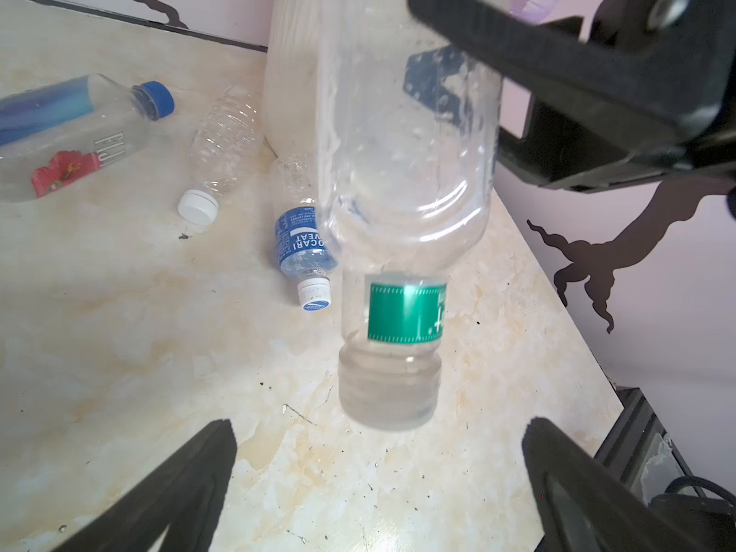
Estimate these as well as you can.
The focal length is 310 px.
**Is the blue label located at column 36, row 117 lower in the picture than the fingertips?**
no

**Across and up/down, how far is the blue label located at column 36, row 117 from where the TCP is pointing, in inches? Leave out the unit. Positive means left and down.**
(10.8, -3.0)

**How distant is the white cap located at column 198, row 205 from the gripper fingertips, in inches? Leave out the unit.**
10.9

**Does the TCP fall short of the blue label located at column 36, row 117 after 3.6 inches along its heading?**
yes

